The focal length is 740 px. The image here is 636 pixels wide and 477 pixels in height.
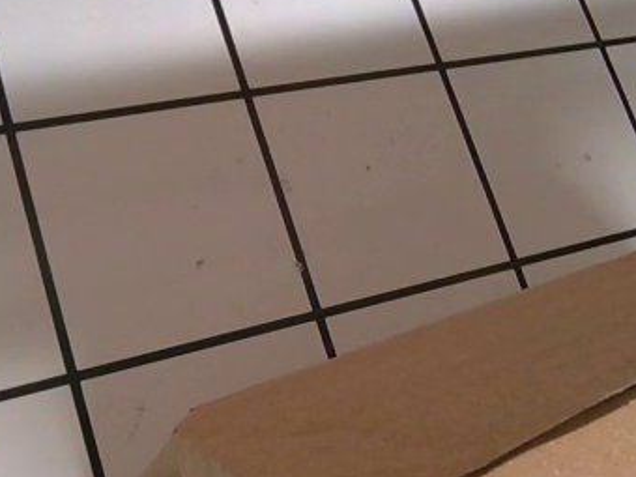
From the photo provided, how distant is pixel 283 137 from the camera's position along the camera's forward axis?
321 mm

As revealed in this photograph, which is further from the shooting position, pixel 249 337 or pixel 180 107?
pixel 180 107

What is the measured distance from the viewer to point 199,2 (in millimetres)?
328

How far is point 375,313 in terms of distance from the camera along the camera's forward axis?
30.8 centimetres

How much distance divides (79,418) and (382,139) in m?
0.18

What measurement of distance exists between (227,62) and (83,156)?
0.08 metres

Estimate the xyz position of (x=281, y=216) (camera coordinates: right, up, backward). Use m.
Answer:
(-0.016, 0.009, -0.308)

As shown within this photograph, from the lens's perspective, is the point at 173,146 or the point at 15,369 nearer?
the point at 15,369

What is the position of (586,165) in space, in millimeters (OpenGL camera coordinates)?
(129, 34, -376)

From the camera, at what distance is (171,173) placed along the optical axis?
0.30 metres

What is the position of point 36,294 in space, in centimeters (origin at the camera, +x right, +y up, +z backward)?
(-10.3, -2.0, -26.1)

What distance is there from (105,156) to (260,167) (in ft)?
0.21

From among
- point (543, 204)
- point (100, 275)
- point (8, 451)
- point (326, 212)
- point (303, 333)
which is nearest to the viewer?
point (8, 451)

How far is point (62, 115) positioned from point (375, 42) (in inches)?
5.85

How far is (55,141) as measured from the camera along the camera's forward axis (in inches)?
11.16

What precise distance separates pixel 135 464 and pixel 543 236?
0.21 m

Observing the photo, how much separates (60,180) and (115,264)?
3.9 cm

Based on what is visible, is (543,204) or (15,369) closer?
(15,369)

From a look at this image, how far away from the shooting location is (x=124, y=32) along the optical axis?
0.31 m

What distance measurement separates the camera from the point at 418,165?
1.117 feet

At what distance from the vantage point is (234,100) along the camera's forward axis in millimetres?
318

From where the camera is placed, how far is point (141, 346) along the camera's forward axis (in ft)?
0.88

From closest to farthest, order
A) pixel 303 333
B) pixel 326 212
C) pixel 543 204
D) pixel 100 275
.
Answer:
pixel 100 275
pixel 303 333
pixel 326 212
pixel 543 204
